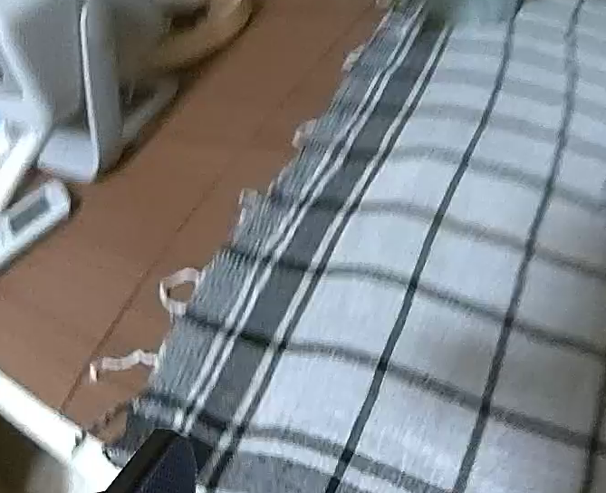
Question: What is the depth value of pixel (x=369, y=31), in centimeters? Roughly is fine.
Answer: 53 cm.

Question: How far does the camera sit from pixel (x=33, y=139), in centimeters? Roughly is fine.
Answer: 51 cm.

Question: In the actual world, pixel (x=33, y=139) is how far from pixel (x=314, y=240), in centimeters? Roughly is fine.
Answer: 34 cm.

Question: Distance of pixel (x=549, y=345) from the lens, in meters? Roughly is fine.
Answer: 0.27 m.

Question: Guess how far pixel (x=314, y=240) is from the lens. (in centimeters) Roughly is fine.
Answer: 36 cm.

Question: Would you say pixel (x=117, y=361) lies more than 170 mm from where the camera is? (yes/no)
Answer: Yes.

